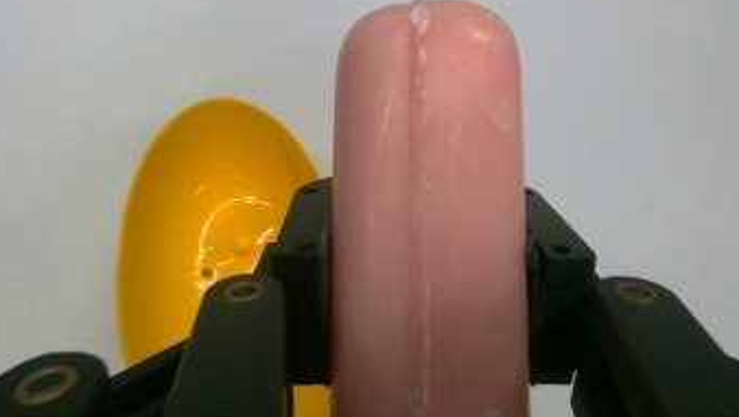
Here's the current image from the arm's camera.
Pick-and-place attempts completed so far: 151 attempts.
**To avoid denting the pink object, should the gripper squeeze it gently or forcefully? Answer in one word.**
Gently

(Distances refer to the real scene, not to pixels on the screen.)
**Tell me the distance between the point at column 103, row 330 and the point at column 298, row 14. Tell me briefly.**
Approximately 17.1 cm.

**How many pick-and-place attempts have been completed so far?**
151 attempts

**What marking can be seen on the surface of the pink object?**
A pale seam line runs lengthwise along it.

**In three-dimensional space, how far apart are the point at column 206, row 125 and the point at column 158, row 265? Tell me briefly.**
About 5.3 cm.

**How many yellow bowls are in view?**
One yellow bowl

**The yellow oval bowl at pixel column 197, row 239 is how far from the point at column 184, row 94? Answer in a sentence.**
I'd say 8.0 cm.

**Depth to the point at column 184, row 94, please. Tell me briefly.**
Around 22.4 cm.

